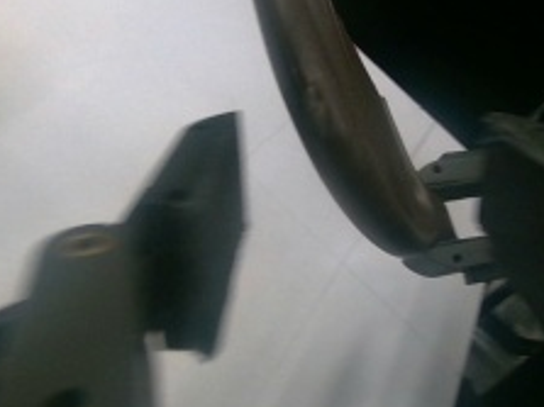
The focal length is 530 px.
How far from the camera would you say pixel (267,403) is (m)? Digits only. 0.256
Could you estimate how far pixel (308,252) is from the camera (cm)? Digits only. 32.7
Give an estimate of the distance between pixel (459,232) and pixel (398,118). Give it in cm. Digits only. 12.0
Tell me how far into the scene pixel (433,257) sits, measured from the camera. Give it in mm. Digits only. 161
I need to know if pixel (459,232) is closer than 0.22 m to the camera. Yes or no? no
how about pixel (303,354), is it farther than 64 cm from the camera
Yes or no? no
